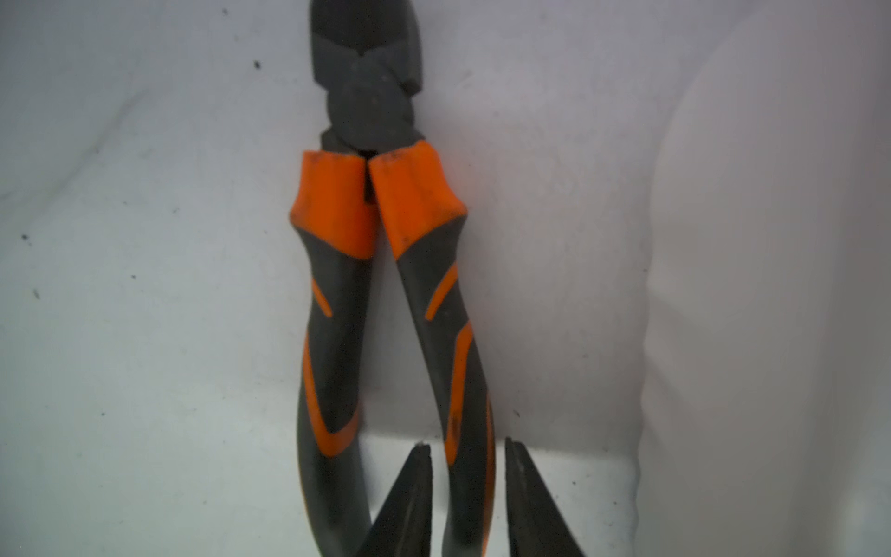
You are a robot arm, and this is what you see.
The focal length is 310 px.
you're the gripper. is the orange-and-black pliers at (372, 177) less than 4 cm from your fingertips? (yes/no) No.
